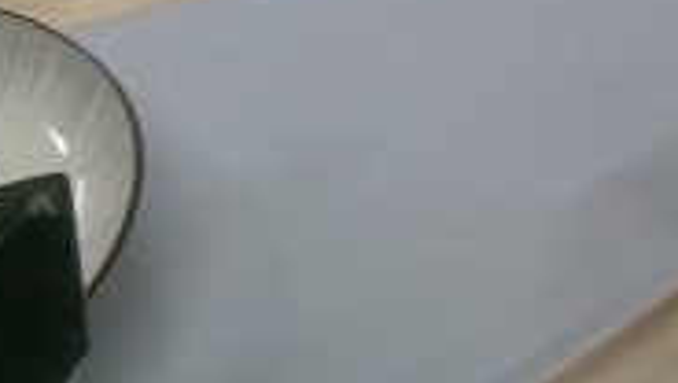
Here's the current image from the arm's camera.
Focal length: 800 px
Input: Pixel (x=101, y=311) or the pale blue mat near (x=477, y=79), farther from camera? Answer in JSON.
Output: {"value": "pale blue mat near (x=477, y=79)"}
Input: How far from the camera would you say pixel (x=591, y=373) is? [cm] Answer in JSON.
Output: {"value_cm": 21.9}
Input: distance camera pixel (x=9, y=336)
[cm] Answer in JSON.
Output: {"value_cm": 7.5}
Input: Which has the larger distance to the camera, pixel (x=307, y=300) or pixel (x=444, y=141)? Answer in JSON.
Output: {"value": "pixel (x=444, y=141)"}
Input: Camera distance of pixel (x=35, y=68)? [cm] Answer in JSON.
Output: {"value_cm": 26.5}
